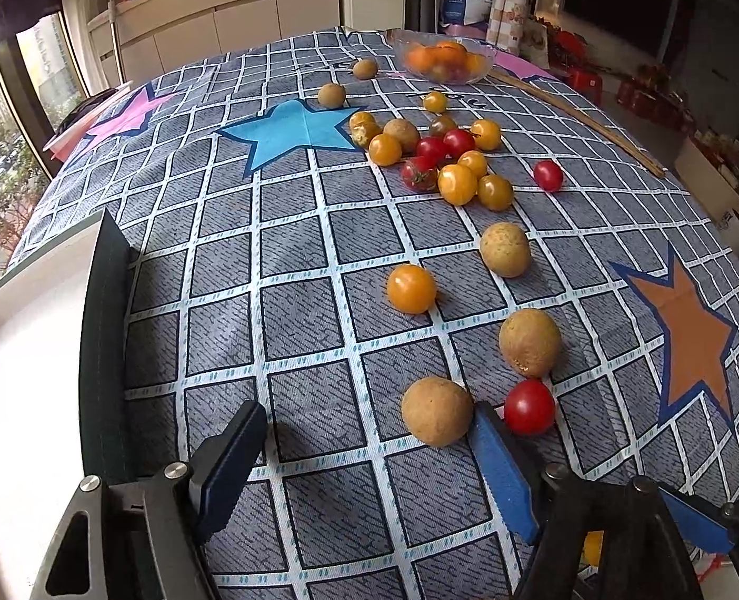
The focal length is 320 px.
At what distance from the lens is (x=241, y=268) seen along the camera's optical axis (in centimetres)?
15.7

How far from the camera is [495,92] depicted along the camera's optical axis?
30.1cm

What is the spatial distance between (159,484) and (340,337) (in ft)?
0.303

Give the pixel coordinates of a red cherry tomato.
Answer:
(530, 407)

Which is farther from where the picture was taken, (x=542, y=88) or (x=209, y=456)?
(x=542, y=88)

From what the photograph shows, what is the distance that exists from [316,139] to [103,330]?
19.5cm

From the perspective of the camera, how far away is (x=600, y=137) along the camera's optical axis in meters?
0.268

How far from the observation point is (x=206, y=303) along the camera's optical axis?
146 millimetres

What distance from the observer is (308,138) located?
0.226m

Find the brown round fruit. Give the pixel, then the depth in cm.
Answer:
[437,418], 10.0 cm

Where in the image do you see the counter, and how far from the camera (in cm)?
(310, 254), 16.0 cm

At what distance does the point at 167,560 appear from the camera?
0.123 feet

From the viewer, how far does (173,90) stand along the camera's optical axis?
35.7cm

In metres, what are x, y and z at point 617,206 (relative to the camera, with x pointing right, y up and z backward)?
(0.199, 0.079, -0.198)

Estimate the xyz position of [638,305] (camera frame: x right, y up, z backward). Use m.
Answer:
(0.161, 0.000, -0.146)

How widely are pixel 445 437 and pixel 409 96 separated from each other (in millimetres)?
306

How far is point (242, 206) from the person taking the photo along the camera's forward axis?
7.20 inches

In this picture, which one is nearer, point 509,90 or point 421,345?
point 421,345

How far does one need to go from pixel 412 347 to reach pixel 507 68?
0.487 metres

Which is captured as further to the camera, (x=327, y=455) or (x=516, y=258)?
(x=516, y=258)

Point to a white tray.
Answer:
(21,380)
